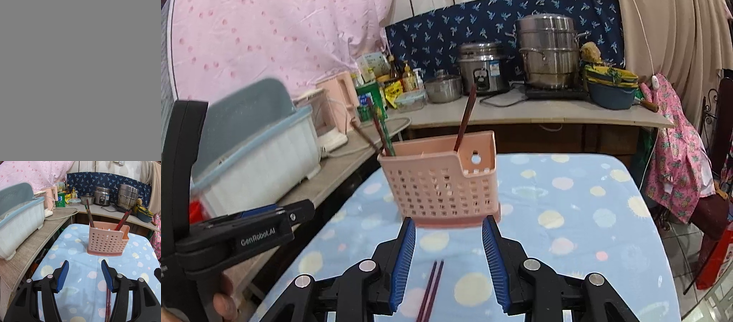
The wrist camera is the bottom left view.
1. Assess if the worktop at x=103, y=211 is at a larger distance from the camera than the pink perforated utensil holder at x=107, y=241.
Yes
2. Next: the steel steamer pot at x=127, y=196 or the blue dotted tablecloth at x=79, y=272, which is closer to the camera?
The blue dotted tablecloth is closer to the camera.
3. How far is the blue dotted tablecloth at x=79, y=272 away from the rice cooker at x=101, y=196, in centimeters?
Close to 91 cm.
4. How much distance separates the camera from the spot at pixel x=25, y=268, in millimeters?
Maybe 227 mm.
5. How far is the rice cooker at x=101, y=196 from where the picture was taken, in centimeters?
The depth is 81 cm.
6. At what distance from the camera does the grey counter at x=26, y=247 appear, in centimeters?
I'd say 30 cm.
